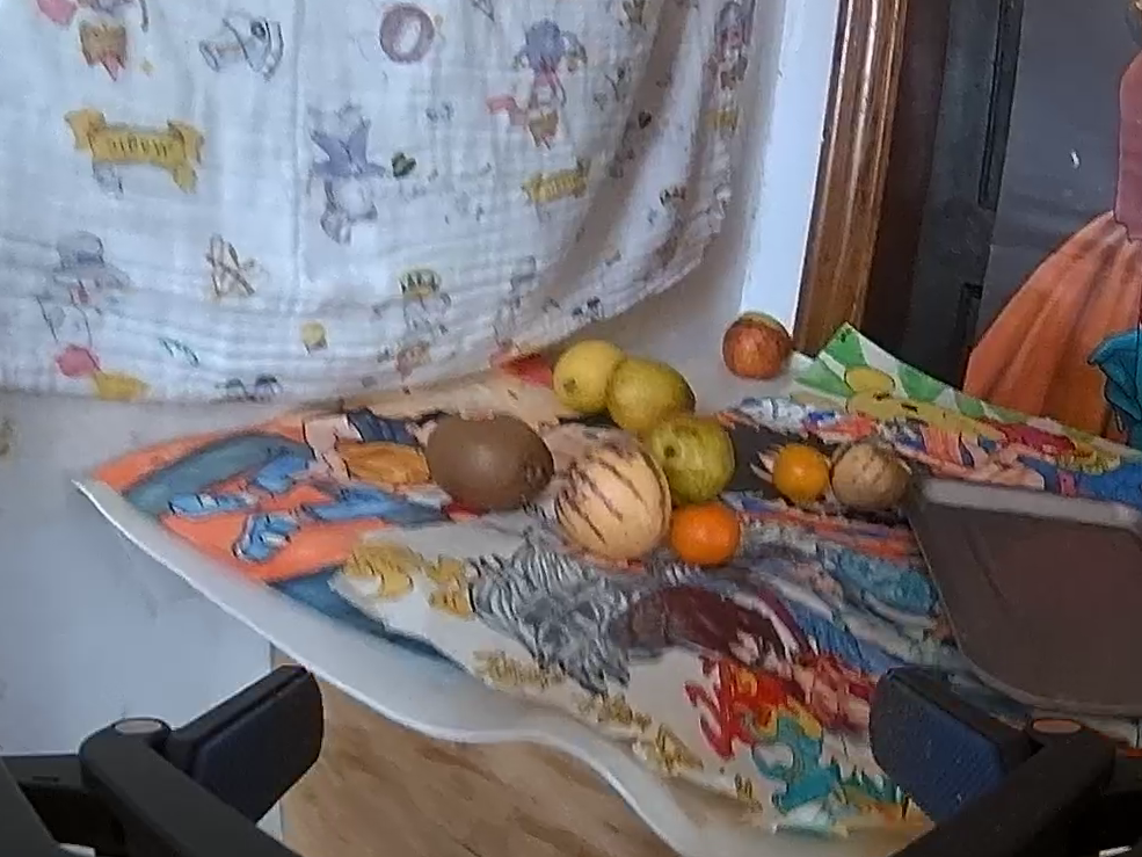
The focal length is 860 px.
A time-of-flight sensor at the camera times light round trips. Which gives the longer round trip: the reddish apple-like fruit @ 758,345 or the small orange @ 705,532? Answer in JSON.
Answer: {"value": "the reddish apple-like fruit"}
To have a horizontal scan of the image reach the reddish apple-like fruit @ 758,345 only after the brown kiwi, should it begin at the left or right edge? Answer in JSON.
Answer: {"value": "left"}
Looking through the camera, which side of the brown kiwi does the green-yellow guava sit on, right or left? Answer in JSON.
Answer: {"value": "right"}
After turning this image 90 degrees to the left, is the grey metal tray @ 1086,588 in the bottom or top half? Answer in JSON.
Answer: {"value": "top"}
